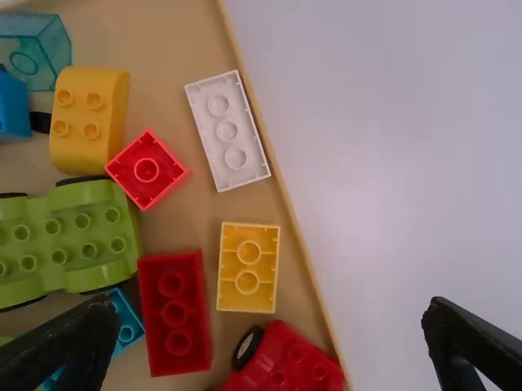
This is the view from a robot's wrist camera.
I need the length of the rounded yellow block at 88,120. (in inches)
2.4 in
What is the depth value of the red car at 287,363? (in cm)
17.1 cm
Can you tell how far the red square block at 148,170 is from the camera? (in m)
0.172 m
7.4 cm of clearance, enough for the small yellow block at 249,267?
yes
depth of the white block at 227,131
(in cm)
18.4 cm
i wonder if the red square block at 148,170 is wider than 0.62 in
yes
